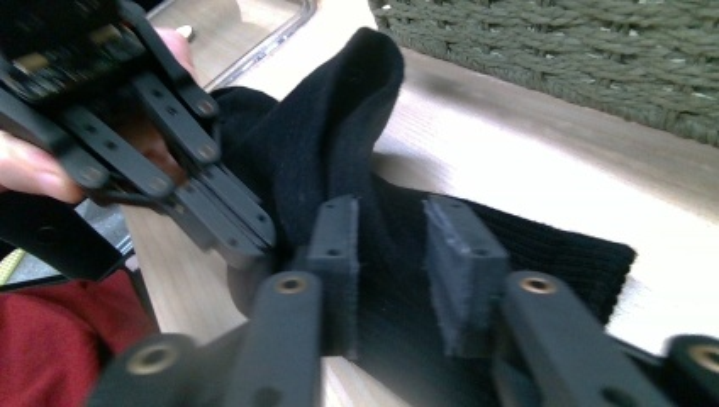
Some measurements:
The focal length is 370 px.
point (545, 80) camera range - 0.16 m
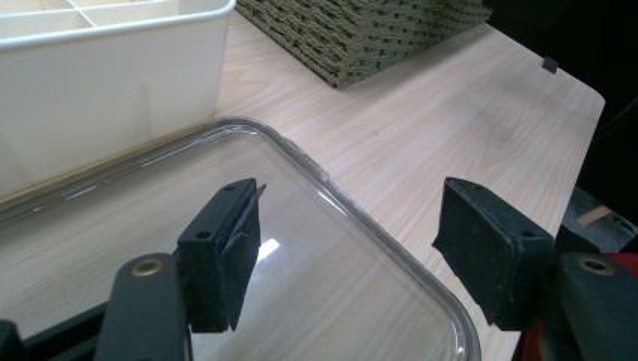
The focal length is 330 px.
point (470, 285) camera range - 0.09 m
